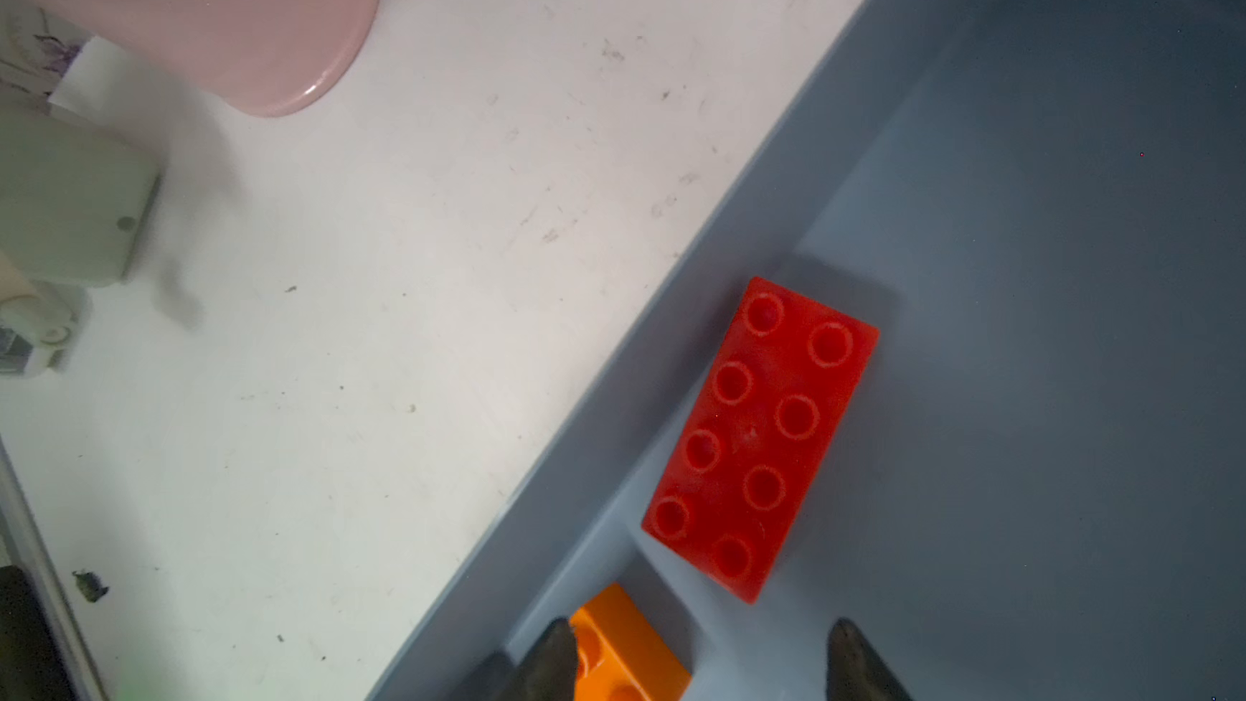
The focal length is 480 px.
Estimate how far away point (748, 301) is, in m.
0.111
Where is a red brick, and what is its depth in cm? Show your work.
Location: (761, 436)
Endpoints: (697, 568), (818, 302)
Span in pixels = √((818 − 697)² + (568 − 302)²) = 292 px
True span ≈ 6.4 cm
Distance from the camera = focal length × true span / span in pixels = 480 × 6.4 / 292 = 10.5 cm
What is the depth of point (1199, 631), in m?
0.104
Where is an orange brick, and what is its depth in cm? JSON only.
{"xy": [633, 681], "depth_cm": 11.5}
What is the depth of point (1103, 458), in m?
0.110
